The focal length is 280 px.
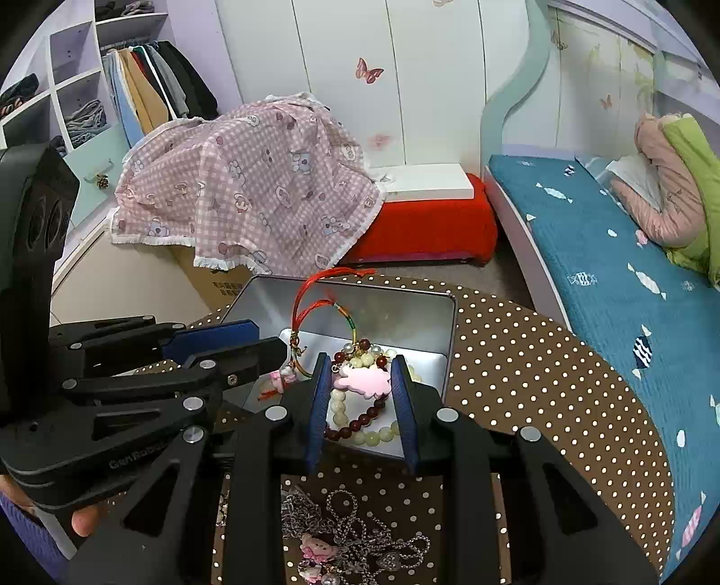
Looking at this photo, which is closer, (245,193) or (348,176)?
(245,193)

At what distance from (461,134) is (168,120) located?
1273mm

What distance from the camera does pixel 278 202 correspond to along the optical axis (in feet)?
2.645

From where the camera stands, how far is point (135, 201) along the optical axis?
66.1 cm

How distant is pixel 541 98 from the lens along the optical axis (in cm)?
83.2

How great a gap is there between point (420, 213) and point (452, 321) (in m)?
0.979

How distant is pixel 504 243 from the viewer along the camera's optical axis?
4.179 feet

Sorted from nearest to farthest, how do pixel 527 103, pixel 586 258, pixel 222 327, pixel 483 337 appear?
pixel 222 327, pixel 483 337, pixel 586 258, pixel 527 103

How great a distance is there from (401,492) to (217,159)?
27.79 inches

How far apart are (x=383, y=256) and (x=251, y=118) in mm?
793

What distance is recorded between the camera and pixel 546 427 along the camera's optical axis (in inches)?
5.53

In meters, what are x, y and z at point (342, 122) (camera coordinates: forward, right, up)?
(1.121, -0.080, 0.795)

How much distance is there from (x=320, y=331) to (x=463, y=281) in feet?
3.536

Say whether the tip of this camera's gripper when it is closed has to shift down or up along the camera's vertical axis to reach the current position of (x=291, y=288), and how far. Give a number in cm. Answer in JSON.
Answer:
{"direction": "up", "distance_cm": 4.0}

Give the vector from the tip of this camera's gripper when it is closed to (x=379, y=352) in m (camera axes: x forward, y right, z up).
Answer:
(0.068, 0.013, -0.006)

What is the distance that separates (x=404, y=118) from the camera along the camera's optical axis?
1.076m

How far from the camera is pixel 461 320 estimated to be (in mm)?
215

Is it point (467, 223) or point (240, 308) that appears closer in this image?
point (240, 308)

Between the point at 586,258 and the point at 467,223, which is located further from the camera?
the point at 467,223

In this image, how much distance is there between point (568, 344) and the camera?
176mm

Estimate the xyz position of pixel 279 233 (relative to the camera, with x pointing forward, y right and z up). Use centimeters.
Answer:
(81.1, -24.5, 18.3)

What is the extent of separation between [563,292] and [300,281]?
0.653 m

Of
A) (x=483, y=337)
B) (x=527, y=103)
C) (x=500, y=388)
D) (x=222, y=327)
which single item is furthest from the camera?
(x=527, y=103)

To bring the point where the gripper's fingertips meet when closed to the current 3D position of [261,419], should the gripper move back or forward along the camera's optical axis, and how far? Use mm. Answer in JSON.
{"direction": "back", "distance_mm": 57}

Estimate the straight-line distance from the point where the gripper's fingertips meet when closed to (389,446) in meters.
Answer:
0.067

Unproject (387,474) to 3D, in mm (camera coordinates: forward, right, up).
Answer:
(146, 17, -112)

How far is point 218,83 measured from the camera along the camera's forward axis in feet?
2.928
